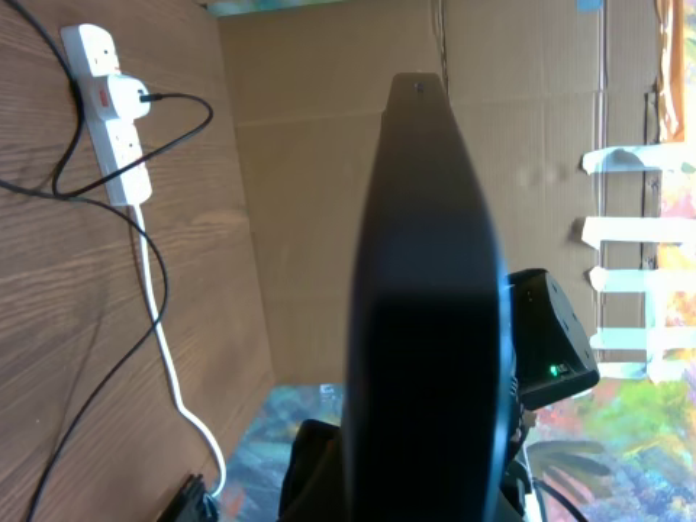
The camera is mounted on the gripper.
Estimate how far from the lens pixel (167, 250) is. Answer in cm. Format: JSON
=> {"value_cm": 72.1}
Distance between pixel (608, 489) and pixel (193, 471) please
Answer in cm. Format: JSON
=> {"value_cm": 95.6}
Camera-wise, pixel (624, 295) or pixel (55, 244), which is closer? Format: JSON
=> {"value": "pixel (55, 244)"}
How far away from the viewer does pixel (193, 471) sit, in cm? Format: JSON
=> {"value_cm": 73.8}
Need to know if pixel (577, 456) is further from the camera than pixel (183, 316). Format: JSON
=> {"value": true}
Check: pixel (608, 489) nearer than 50 centimetres to camera? Format: JSON
=> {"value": false}
